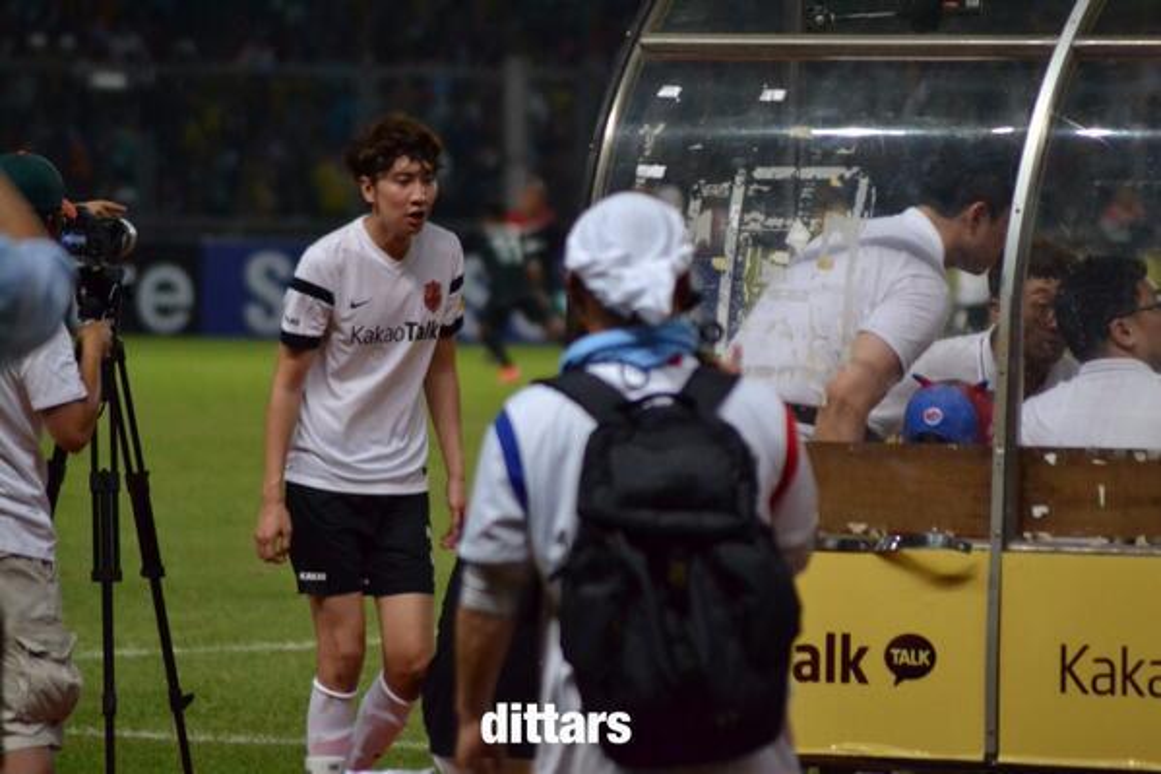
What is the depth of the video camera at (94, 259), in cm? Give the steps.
Edge pixels: (83, 210), (83, 319)
True size ≈ 32.2 cm
Size in the image = 319 − 210 = 109 px
Focal length ≈ 5450 px
Depth = focal length × true size ÷ size in the image = 5450 × 32.2 ÷ 109 = 1610.0 cm
